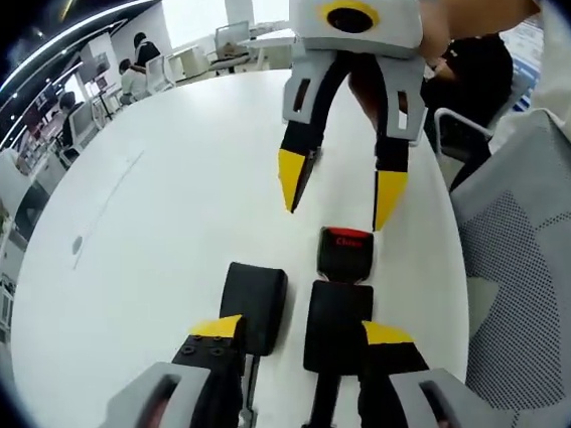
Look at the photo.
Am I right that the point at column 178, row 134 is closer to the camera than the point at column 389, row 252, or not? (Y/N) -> N
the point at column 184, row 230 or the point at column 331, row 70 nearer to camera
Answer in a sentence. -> In the depth comparison of the point at column 184, row 230 and the point at column 331, row 70, the closer one is the point at column 331, row 70.
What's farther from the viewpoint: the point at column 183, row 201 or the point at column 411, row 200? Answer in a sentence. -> From the camera's viewpoint, the farther of the point at column 183, row 201 and the point at column 411, row 200 is the point at column 183, row 201.
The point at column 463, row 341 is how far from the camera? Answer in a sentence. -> The distance from the camera to the point at column 463, row 341 is 12.6cm.
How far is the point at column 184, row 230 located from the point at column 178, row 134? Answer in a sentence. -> The Euclidean distance from the point at column 184, row 230 to the point at column 178, row 134 measures 25.4cm.
